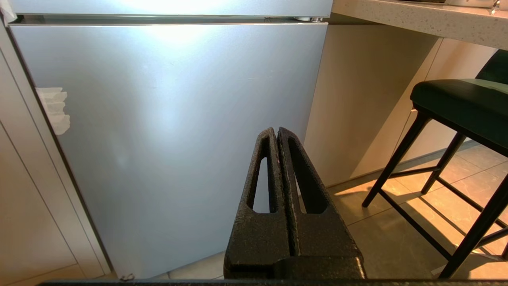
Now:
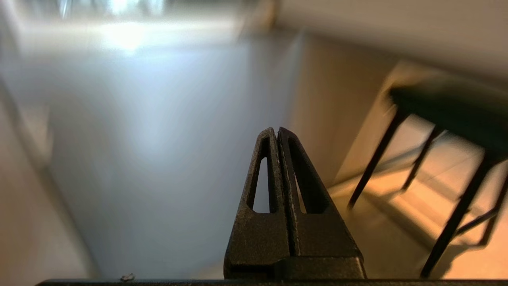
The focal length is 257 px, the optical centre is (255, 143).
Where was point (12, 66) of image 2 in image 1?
[31, 41]
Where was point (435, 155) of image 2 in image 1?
[461, 159]
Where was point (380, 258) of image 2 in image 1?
[395, 261]
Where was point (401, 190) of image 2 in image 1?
[421, 192]
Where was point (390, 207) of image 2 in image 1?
[408, 209]
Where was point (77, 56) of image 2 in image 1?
[95, 33]
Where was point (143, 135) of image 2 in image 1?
[158, 119]
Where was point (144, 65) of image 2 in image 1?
[162, 46]
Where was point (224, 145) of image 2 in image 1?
[240, 134]
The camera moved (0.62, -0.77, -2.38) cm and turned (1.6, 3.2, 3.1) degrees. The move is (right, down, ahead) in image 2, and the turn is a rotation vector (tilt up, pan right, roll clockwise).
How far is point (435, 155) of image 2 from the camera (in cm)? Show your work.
Match in image 1: (461, 159)
Lens distortion: small
Without the rotation = (461, 159) rotated by (-1.6, -3.2, -3.1) degrees = (439, 155)
Disparity in x = 439 - 435 = 4 px, too small to triangulate
Depth by eye ≈ 173.2 cm
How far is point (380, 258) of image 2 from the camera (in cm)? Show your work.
Match in image 1: (395, 261)
Lens distortion: small
Without the rotation = (395, 261) rotated by (-1.6, -3.2, -3.1) degrees = (385, 259)
Disparity in x = 385 - 380 = 5 px, too small to triangulate
Depth by eye ≈ 105.7 cm
